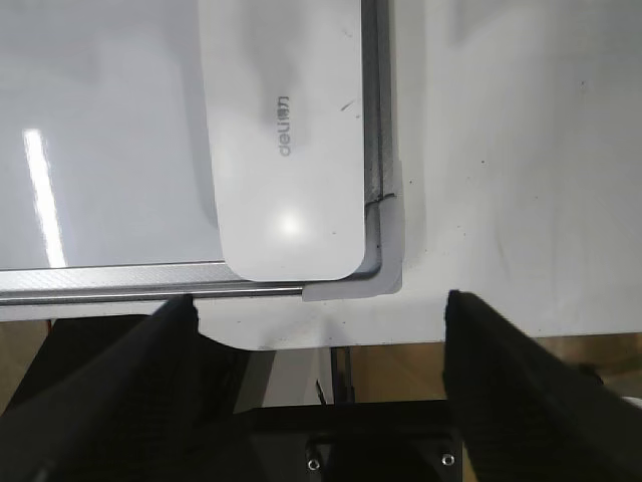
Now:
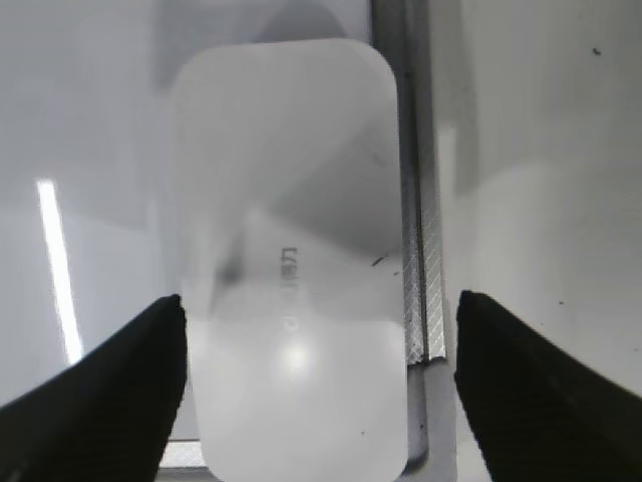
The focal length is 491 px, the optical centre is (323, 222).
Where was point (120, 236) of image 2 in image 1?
[152, 104]
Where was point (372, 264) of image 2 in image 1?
[341, 109]
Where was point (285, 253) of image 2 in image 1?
[280, 100]
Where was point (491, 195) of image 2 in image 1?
[432, 74]
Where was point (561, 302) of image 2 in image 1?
[482, 161]
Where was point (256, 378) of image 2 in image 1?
[259, 192]
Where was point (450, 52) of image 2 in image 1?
out of view
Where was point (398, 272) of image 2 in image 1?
[359, 116]
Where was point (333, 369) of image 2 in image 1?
[313, 185]
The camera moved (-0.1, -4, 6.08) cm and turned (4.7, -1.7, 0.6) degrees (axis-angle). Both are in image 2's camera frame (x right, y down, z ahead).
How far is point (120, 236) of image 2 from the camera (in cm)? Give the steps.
Same point in image 1: (152, 104)
Lens distortion: small
Without the rotation = (152, 104) rotated by (-4.7, 1.7, -0.6) degrees = (170, 148)
Shift in y = 148 - 236 = -88 px
Pixels from centre = 148 - 222 = -74 px
Depth = (focal length * move down - pixels from centre * move ahead) / shift = (491 * (-4) - (-74) * 6.08) / (-88) = (-1964 - (-449.92)) / (-88) = -1514.08 / (-88) = 17.2 cm
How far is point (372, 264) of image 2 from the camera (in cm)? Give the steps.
Same point in image 1: (341, 109)
Lens distortion: small
Without the rotation = (341, 109) rotated by (-4.7, 1.7, -0.6) degrees = (354, 150)
Shift in y = 150 - 264 = -114 px
Pixels from centre = 150 - 222 = -72 px
Depth = (focal length * move down - pixels from centre * move ahead) / shift = (491 * (-4) - (-72) * 6.08) / (-114) = (-1964 - (-437.76)) / (-114) = -1526.24 / (-114) = 13.4 cm
